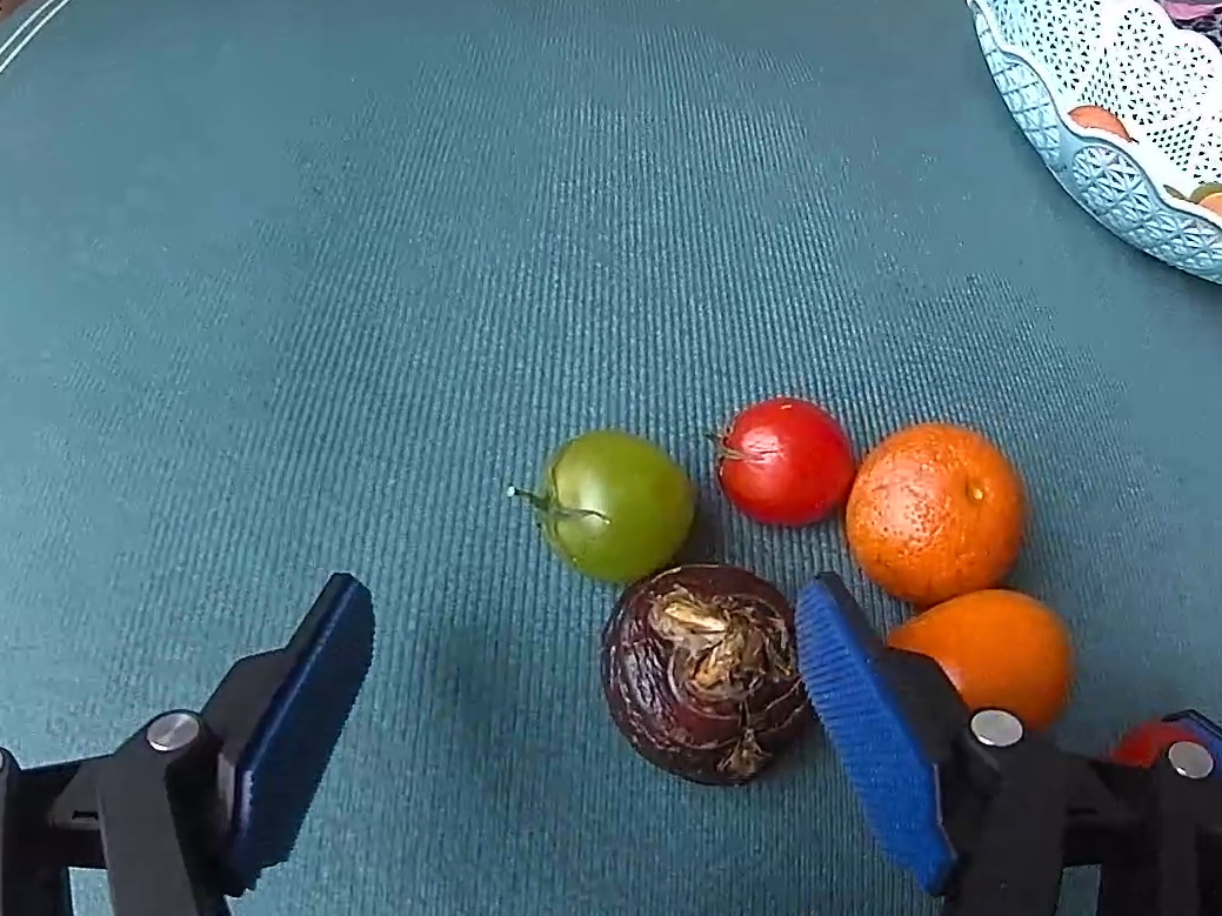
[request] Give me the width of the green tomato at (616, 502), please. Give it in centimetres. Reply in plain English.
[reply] About 2.8 centimeters.
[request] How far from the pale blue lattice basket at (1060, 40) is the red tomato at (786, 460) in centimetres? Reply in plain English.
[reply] Roughly 32.1 centimeters.
